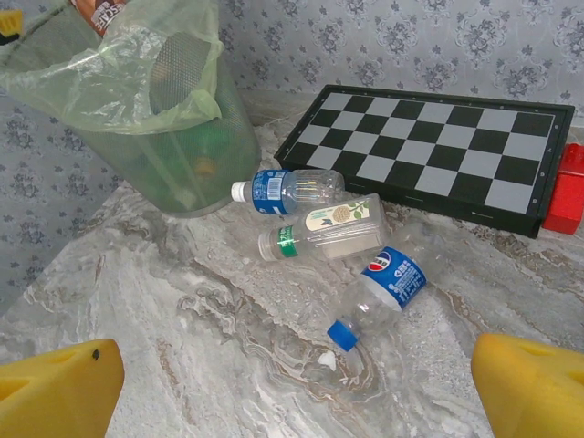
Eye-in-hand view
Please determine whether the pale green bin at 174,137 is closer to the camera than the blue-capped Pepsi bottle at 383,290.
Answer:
No.
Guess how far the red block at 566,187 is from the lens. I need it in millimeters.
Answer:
I'd say 391 mm.
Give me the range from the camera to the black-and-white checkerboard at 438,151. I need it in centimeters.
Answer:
Roughly 46 cm from the viewpoint.
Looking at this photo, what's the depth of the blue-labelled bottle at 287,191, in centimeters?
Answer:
Estimated at 48 cm.
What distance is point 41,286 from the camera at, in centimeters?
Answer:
Somewhere near 59 cm.
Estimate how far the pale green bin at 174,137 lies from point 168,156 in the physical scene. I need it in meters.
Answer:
0.03 m
